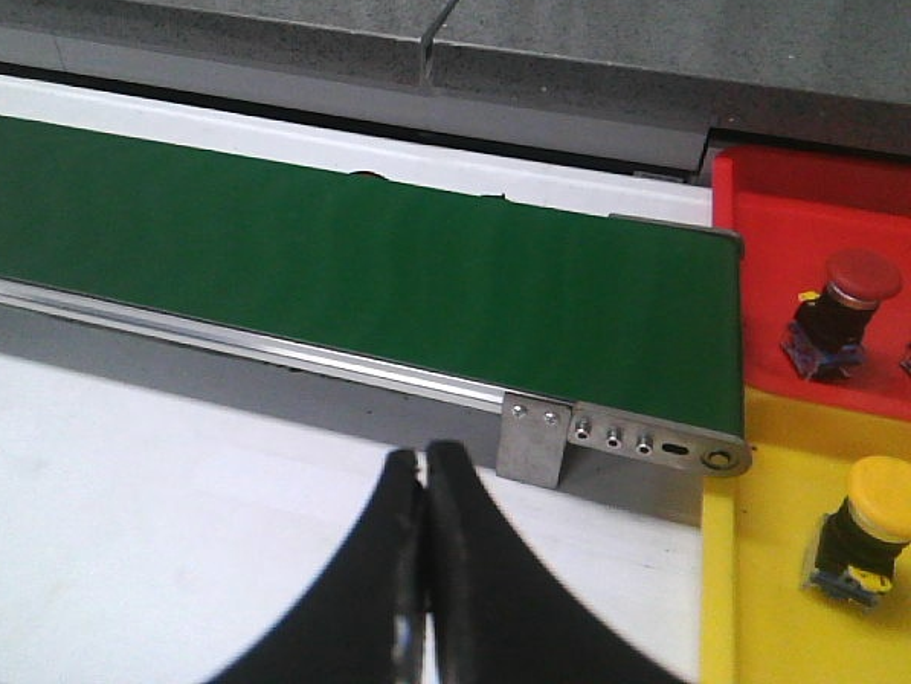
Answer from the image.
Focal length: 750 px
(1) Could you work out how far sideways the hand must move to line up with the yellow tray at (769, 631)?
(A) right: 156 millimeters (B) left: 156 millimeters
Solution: (A) right: 156 millimeters
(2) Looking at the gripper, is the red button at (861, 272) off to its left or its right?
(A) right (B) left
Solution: (A) right
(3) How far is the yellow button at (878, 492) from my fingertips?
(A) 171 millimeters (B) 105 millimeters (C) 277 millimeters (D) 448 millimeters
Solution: (C) 277 millimeters
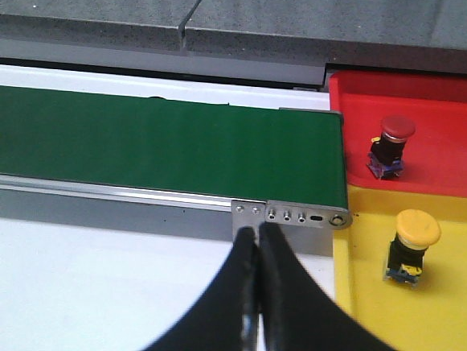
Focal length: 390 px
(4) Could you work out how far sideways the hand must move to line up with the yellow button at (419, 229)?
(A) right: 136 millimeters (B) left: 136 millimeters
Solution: (A) right: 136 millimeters
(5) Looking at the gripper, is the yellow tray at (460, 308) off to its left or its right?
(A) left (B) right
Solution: (B) right
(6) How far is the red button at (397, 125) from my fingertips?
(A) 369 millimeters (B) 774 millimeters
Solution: (A) 369 millimeters
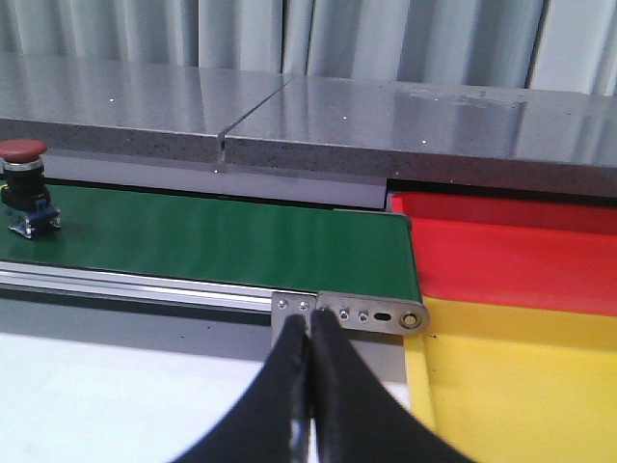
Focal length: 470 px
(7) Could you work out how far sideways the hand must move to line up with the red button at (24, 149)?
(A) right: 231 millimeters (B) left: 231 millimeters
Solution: (B) left: 231 millimeters
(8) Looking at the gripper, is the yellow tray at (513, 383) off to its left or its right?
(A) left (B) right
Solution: (B) right
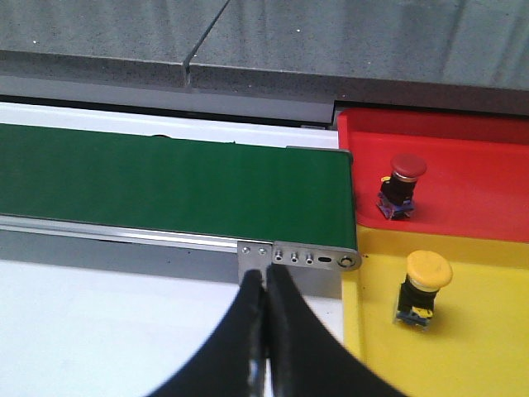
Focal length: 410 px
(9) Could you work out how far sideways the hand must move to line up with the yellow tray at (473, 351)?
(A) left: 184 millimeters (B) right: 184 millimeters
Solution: (B) right: 184 millimeters
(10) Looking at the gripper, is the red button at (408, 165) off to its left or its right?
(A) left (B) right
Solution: (B) right
